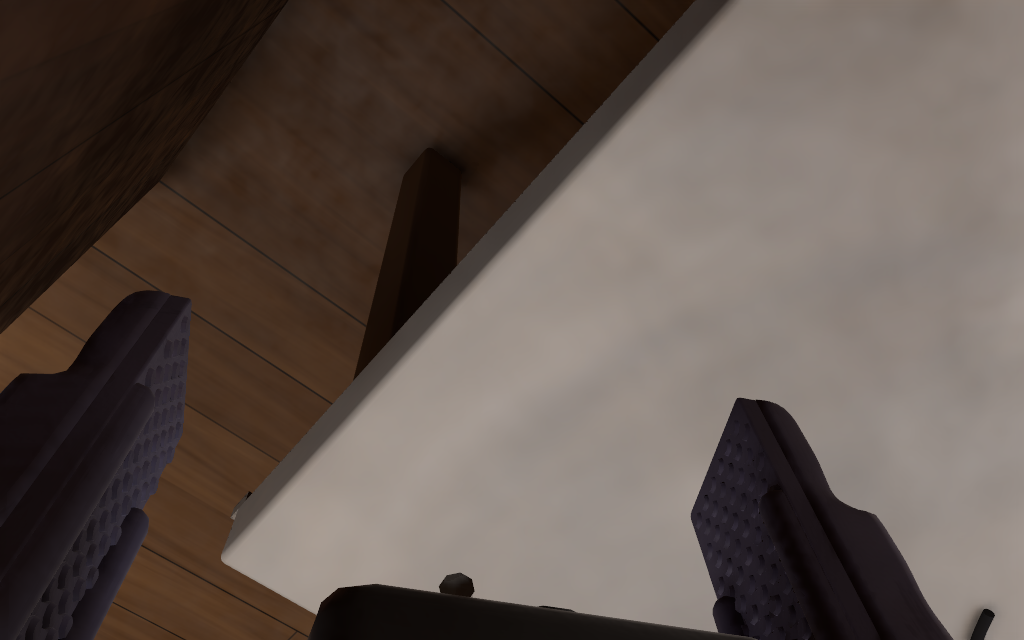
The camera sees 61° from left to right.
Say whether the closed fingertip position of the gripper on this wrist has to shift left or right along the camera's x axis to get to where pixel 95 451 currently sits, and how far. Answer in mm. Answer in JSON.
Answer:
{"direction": "left", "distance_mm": 41}

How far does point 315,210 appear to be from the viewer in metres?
1.188

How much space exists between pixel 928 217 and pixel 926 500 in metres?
0.177

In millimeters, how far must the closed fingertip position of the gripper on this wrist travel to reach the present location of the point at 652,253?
288

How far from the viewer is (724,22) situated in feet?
1.253

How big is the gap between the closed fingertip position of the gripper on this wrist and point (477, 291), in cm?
28.1

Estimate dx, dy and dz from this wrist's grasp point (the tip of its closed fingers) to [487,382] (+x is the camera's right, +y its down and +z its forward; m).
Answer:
(-0.004, 0.016, 0.303)

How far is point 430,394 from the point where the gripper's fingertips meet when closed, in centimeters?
30.8

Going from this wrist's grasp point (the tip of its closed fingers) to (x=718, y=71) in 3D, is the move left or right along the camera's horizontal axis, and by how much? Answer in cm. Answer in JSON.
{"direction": "right", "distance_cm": 10.1}

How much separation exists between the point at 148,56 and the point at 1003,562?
1.961ft

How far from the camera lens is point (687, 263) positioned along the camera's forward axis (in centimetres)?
43.3

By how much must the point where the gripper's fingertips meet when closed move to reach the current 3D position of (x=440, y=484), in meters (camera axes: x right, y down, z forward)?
(-0.031, 0.075, 0.332)

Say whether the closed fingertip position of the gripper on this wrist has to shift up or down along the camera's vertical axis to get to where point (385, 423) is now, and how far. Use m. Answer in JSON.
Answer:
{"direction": "down", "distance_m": 0.039}

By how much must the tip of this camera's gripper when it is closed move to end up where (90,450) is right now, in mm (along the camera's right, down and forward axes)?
(-42, -1, -51)

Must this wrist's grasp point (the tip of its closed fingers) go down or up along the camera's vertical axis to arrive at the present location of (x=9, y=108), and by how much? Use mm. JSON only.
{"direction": "up", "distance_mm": 100}

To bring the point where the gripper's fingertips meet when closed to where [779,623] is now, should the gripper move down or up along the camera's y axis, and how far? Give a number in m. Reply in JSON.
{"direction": "down", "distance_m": 0.027}

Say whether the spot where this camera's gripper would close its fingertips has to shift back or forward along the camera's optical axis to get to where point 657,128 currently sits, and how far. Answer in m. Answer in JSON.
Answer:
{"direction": "forward", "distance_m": 0.245}

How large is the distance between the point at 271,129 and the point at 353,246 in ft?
0.619

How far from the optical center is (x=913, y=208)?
424mm

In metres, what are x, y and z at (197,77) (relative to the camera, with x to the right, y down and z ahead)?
(-0.284, -0.219, 0.791)
